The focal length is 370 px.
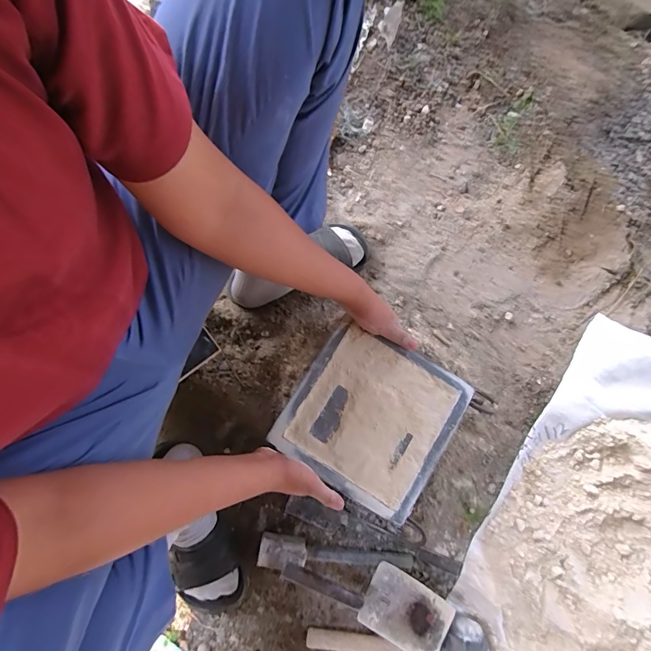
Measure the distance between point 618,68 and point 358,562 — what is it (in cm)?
119.1

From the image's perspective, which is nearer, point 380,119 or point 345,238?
point 345,238

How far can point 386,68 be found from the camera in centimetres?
81.0

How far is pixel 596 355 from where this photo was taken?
70.7 centimetres

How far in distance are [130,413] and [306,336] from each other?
36.3 cm

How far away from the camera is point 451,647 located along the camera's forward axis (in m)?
0.596

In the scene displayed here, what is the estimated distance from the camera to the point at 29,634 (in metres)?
0.312

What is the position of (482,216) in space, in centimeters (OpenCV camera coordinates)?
(33.1, -22.9, 78.0)

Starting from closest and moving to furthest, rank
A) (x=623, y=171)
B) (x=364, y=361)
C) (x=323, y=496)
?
(x=323, y=496), (x=364, y=361), (x=623, y=171)

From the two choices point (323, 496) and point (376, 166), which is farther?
point (376, 166)

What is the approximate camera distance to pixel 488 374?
2.372 ft

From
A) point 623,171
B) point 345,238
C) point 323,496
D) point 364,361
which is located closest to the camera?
point 323,496

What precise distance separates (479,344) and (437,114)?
0.509m

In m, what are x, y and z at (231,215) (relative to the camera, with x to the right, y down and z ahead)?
(-0.091, -0.107, 0.362)

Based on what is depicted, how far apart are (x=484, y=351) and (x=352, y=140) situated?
52.5 centimetres

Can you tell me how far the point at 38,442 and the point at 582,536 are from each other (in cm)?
82.8

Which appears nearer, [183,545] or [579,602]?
[183,545]

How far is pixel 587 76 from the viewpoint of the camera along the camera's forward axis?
0.826m

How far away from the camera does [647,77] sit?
0.855 meters

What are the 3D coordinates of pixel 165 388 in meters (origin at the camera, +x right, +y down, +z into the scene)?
(-0.189, 0.074, 0.437)

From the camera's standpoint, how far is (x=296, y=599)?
0.649 m

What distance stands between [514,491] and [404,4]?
1024 millimetres

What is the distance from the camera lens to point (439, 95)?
0.816 m
